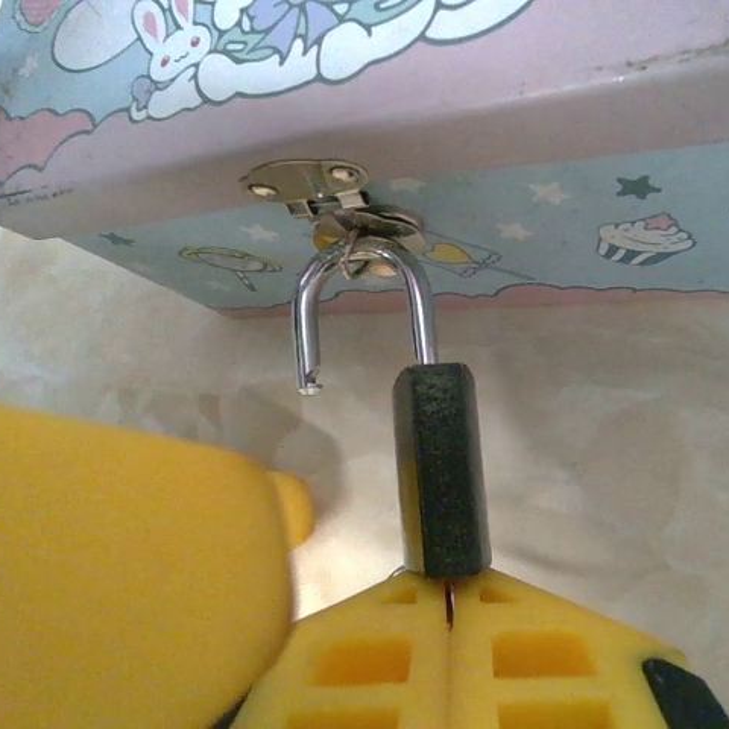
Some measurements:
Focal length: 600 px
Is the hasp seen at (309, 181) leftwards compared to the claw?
Yes.
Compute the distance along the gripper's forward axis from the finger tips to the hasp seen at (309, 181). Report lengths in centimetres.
Roughly 3.1cm.
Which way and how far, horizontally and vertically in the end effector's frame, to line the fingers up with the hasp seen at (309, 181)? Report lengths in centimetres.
Left 2.2cm, then up 5.8cm.
